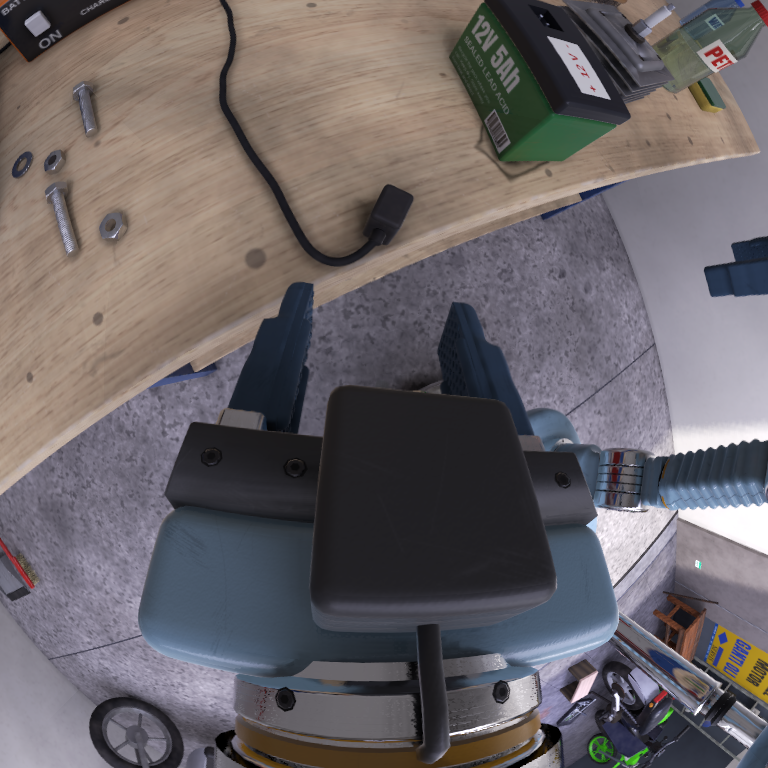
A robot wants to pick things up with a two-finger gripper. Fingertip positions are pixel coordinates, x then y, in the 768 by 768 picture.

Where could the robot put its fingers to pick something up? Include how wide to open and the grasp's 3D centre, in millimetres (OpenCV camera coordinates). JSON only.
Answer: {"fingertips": [[40, 186], [74, 141]], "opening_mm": 42, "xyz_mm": [-240, -161, 146]}

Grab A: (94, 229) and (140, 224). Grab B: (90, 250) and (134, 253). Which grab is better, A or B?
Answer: A

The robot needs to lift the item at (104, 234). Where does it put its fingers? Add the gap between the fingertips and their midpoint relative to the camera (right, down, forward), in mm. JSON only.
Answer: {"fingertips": [[98, 256], [134, 202]], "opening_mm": 41, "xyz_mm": [-170, -98, 166]}

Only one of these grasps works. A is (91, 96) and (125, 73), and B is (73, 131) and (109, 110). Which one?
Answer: B

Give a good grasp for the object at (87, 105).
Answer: [[72, 124], [105, 99]]

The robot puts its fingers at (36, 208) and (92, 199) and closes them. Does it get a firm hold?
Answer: Yes

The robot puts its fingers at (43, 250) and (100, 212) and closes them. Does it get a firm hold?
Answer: Yes

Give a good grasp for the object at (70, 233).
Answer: [[50, 232], [84, 208]]

